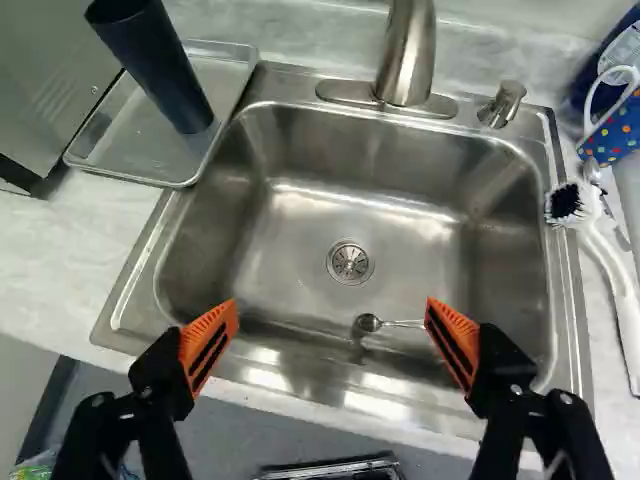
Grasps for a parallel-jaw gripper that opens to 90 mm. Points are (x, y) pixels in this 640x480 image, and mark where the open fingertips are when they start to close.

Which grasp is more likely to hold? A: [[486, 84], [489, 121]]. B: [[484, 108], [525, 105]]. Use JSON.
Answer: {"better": "B", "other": "slips"}

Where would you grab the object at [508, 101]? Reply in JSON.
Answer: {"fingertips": [[489, 88], [517, 123]]}

